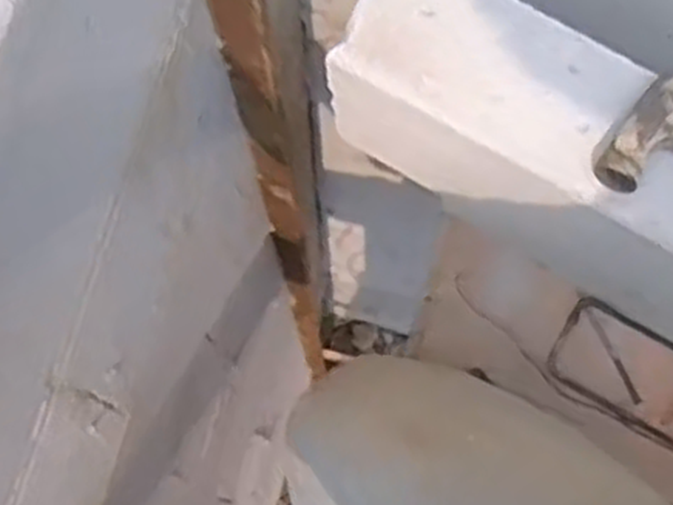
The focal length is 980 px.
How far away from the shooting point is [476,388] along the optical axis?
1.985 feet

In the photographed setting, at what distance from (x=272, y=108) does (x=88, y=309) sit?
11.55 inches

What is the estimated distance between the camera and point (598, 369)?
2.517 ft

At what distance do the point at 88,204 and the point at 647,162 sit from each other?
335 mm

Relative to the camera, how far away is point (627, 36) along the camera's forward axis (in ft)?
2.89

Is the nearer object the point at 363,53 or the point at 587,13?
the point at 363,53

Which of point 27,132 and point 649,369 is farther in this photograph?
point 649,369

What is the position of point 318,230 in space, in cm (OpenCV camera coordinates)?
(-3.0, -3.8, 170.8)

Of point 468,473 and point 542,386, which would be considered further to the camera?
point 542,386

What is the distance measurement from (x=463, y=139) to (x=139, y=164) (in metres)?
0.20

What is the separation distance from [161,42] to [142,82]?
0.107ft

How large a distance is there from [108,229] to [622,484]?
0.33 metres

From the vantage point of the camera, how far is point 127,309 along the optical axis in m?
0.67

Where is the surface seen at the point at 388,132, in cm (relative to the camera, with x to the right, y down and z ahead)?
(3.6, -8.4, 68.2)

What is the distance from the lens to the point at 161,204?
0.69m

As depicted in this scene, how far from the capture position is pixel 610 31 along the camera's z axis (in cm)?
87.9

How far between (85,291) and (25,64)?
0.18m

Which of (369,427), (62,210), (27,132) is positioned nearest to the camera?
(27,132)

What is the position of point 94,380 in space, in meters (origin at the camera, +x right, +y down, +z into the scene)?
(-0.161, 0.086, 0.660)

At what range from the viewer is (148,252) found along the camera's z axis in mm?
692

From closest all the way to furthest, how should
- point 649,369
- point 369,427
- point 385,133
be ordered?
1. point 369,427
2. point 385,133
3. point 649,369

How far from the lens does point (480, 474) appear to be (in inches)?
21.21

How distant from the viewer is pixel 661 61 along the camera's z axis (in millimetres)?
895
